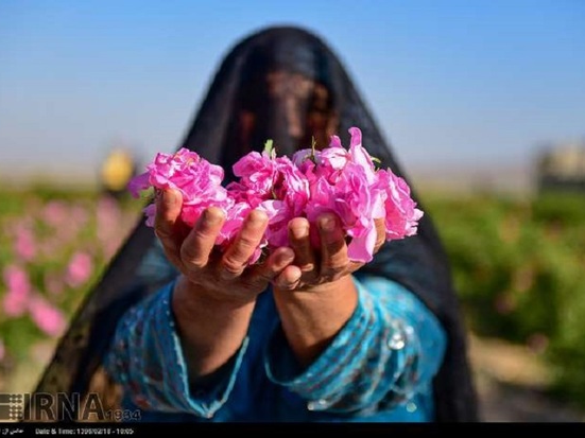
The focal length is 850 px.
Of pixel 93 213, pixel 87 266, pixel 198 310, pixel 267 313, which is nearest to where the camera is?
pixel 198 310

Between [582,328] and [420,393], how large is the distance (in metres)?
2.56

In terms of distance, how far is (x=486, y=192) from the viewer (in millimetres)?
16231

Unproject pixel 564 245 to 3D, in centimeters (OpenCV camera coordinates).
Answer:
(181, 18, 561)

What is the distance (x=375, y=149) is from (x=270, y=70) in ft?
0.84

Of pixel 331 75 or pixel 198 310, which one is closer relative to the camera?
pixel 198 310

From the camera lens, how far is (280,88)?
1.46 meters

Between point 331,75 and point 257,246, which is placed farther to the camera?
point 331,75

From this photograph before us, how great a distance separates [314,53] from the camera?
1.50 metres

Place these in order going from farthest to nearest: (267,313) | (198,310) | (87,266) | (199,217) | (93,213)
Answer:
(93,213)
(87,266)
(267,313)
(198,310)
(199,217)

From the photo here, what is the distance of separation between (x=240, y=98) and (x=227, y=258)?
0.73 metres

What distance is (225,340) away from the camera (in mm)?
1074

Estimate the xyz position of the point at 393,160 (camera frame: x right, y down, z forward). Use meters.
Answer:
(0.17, -0.10, 1.39)

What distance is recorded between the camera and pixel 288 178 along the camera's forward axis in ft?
2.72

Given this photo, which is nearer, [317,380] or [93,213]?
[317,380]

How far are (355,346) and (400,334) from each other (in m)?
0.10

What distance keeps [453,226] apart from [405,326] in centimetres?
688

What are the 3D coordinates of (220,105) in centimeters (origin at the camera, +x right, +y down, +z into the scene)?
(-13, -20, 149)

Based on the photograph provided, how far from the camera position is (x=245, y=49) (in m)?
1.53

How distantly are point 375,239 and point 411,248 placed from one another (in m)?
0.63

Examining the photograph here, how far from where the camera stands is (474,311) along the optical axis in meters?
5.55

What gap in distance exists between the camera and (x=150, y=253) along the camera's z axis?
138 cm

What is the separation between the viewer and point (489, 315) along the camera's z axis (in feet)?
17.4
